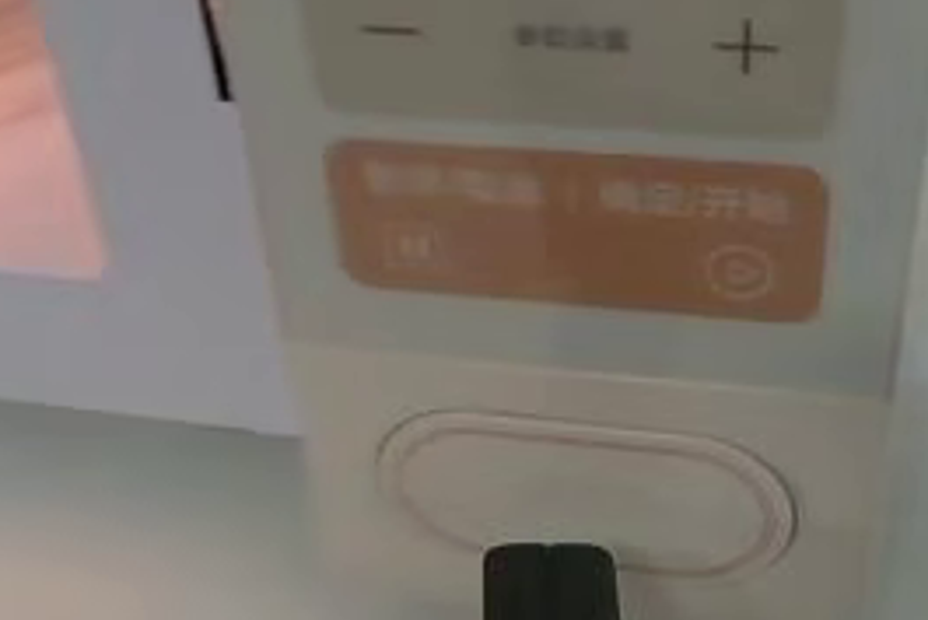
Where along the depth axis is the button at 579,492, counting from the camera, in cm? 18.7 cm.
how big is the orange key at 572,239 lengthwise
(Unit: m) 0.058 m.
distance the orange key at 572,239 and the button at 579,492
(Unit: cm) 4.4 cm.
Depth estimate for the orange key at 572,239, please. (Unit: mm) 163 mm.
